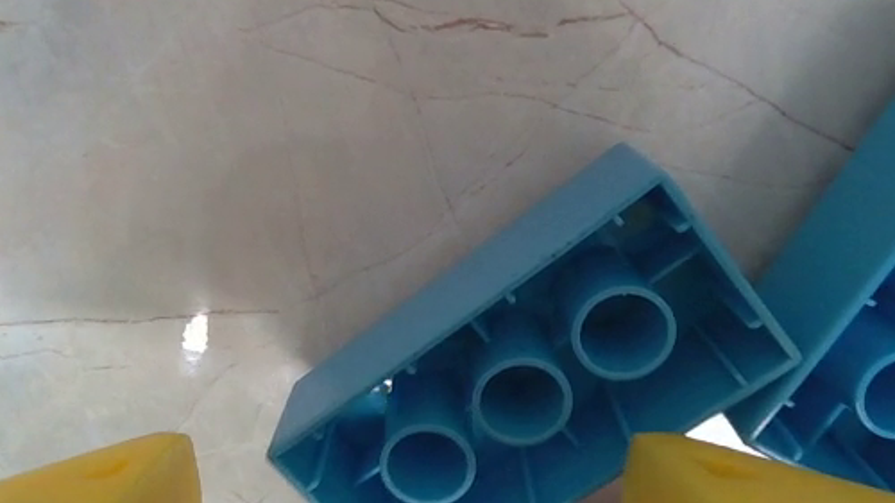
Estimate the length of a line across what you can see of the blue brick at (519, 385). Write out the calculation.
Physical span ≈ 3.6 cm
Endpoints: (440, 277), (595, 488)
Span in the image = √((595 - 440)² + (488 - 277)²) = 262 px
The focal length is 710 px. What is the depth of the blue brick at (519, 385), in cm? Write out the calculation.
Distance = focal length × physical span / span in the image = 710 × 3.6 / 262 = 9.8 cm
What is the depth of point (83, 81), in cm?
10.6
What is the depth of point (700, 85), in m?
0.102
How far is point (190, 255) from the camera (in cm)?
11.3
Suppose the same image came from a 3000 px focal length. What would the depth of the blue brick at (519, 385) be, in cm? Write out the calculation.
Distance = focal length × physical span / span in the image = 3000 × 3.6 / 262 = 41.2 cm
